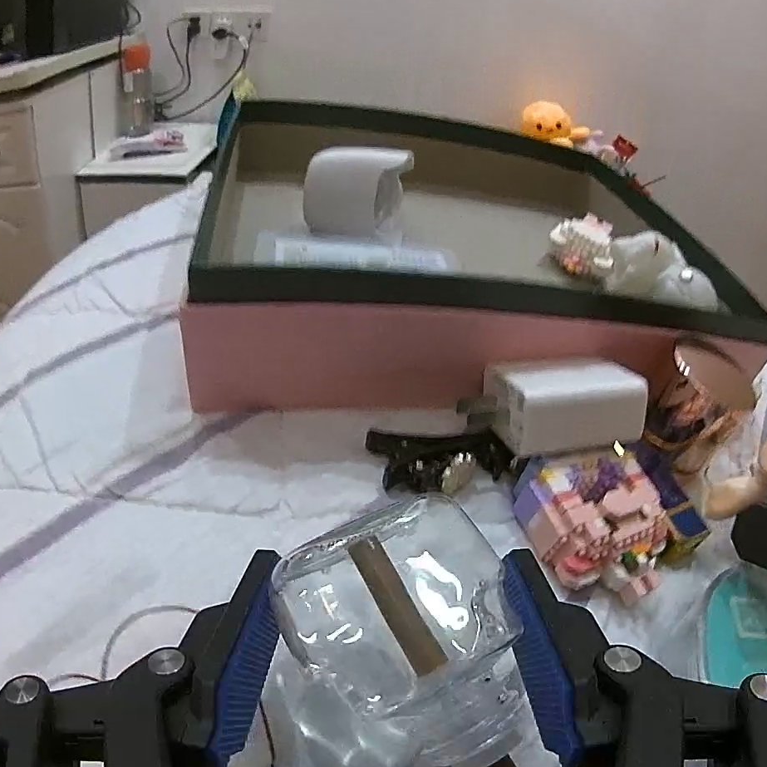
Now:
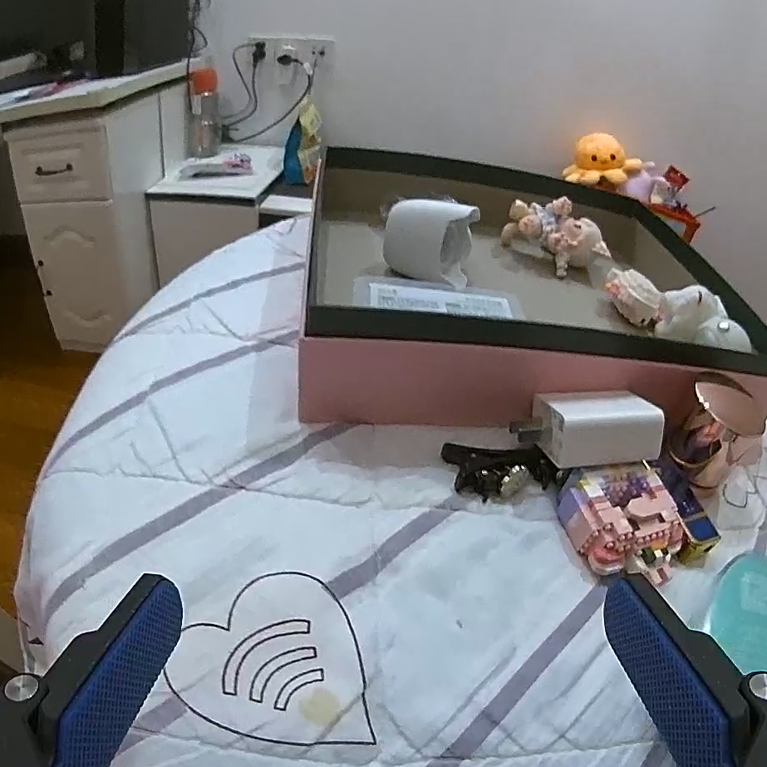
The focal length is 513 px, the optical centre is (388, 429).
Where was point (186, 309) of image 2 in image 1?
[75, 285]
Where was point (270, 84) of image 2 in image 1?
[204, 59]
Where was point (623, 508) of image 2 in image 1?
[597, 504]
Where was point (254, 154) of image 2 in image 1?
[187, 130]
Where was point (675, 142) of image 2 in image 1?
[623, 113]
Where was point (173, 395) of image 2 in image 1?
[48, 387]
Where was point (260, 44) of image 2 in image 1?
[195, 18]
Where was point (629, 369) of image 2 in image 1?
[595, 333]
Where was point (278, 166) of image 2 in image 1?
[212, 142]
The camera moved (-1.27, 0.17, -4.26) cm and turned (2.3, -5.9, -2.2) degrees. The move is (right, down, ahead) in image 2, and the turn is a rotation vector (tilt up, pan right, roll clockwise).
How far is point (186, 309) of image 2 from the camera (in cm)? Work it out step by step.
Match in image 1: (75, 285)
Lens distortion: too large to triangulate
Depth by eye ≈ 26.7 cm
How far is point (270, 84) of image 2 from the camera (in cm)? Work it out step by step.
Match in image 1: (204, 59)
Lens distortion: too large to triangulate
Depth by eye ≈ 114.7 cm
